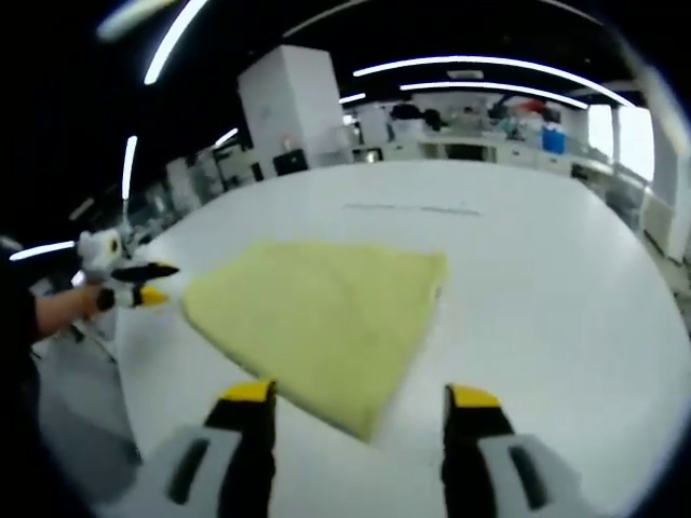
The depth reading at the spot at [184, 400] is 15.7 cm.
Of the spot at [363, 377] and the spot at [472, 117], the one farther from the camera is the spot at [472, 117].
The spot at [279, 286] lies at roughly 28.5 cm from the camera.
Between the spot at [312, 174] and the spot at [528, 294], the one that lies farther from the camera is the spot at [312, 174].
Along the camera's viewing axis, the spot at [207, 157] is 425.9 cm out.
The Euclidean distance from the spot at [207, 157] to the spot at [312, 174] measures 538.4 cm.
